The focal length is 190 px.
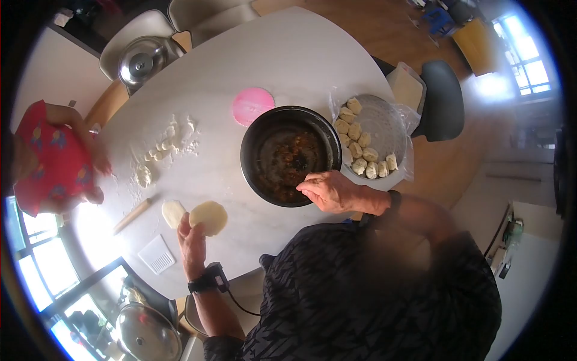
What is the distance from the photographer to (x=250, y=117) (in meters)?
0.540

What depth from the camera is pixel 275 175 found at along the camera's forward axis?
556 millimetres

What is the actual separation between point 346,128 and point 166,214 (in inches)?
26.17

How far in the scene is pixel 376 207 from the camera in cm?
33.3

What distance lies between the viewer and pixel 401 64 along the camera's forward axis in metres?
0.781

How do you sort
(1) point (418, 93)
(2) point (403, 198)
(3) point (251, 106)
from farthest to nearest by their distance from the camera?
(1) point (418, 93) > (3) point (251, 106) > (2) point (403, 198)

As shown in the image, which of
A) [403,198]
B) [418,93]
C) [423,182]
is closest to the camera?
[403,198]

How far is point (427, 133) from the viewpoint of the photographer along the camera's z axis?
76.6 centimetres

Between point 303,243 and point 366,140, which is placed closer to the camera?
point 303,243

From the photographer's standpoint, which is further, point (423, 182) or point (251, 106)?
point (423, 182)

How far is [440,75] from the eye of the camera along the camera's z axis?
0.678 metres

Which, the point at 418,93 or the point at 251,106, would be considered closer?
the point at 251,106

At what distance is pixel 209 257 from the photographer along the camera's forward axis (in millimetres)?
544

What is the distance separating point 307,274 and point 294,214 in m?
0.287

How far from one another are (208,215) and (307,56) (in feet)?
1.884

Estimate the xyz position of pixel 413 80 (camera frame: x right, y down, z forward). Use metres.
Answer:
(0.722, -0.535, 0.782)

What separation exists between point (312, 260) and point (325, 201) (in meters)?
0.117

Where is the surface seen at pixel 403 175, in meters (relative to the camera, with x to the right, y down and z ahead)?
(0.383, 0.008, 0.529)

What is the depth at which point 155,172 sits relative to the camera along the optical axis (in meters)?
0.519

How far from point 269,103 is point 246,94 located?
0.269ft

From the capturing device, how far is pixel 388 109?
0.562 meters

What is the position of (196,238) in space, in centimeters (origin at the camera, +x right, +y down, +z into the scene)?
(-19.8, 14.2, 34.8)

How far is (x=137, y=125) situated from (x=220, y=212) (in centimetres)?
49.2
